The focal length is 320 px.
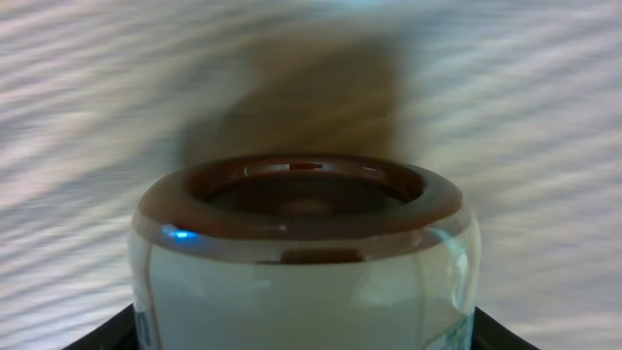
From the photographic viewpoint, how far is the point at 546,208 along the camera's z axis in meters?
0.103

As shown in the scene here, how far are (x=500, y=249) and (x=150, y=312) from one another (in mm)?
109

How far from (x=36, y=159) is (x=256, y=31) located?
8.3cm

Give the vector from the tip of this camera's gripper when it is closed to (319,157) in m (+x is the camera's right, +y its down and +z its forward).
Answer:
(0.004, -0.040, 0.003)

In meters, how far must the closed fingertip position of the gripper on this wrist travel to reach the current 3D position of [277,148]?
0.044

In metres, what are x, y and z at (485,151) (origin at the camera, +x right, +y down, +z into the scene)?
(0.055, -0.007, 0.097)

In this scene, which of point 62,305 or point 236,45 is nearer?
point 236,45

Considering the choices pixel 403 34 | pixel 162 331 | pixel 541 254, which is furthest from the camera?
pixel 541 254

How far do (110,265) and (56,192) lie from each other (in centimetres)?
3.2

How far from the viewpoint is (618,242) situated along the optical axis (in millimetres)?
107

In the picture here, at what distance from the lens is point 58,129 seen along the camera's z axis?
0.098 metres

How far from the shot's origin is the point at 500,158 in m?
0.097

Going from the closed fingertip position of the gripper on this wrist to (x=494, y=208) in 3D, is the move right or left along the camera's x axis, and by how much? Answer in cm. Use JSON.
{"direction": "right", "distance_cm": 6.2}

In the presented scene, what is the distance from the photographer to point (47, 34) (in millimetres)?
88

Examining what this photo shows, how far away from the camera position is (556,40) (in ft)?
0.280

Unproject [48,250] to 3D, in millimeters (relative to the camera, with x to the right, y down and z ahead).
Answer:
(-95, 28, 114)

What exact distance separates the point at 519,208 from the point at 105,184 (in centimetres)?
13.7

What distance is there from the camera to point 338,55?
0.289 ft

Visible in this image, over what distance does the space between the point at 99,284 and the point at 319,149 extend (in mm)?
98

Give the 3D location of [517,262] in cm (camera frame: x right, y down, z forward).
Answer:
(7.4, 3.1, 11.0)

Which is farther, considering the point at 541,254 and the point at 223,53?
the point at 541,254

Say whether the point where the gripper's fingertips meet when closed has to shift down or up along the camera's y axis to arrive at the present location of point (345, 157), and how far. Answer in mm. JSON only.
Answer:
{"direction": "up", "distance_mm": 40}

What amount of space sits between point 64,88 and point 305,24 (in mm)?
74

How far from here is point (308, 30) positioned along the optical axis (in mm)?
86

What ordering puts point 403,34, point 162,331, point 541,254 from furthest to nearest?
point 541,254
point 403,34
point 162,331

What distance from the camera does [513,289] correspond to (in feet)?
0.376
